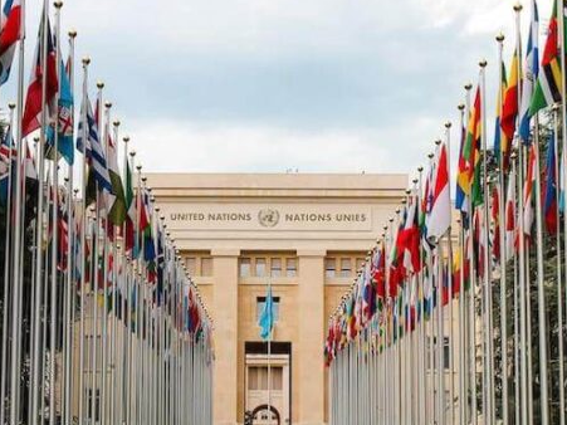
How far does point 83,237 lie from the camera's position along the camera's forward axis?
25181mm

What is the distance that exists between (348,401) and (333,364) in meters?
11.4

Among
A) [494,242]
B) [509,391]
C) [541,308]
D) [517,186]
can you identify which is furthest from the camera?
[509,391]

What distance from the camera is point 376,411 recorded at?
151ft

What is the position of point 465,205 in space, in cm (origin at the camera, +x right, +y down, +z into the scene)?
(330, -12, 2470)

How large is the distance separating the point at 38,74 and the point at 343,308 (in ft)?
137

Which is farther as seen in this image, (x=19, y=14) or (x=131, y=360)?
(x=131, y=360)

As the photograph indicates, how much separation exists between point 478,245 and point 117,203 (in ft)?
33.0

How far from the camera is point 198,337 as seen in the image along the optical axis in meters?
57.6

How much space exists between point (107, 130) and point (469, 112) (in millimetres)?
6597

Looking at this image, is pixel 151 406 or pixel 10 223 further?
pixel 151 406

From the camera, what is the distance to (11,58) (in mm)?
17567

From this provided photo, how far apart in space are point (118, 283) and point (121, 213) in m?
10.6

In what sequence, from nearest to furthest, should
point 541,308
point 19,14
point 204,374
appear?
point 19,14 → point 541,308 → point 204,374

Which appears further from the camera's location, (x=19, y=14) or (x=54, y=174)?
(x=54, y=174)

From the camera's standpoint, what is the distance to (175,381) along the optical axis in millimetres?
46706

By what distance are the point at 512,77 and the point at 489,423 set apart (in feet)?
22.2

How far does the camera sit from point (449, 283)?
30.3 m

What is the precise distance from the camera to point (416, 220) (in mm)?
30312

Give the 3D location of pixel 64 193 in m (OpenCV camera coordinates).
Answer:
(-5.00, -0.45, 30.79)

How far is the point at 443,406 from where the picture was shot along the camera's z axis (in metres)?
32.3

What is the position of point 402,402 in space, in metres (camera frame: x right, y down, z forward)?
(3.73, 5.95, 42.40)

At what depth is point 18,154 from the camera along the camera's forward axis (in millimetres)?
18349
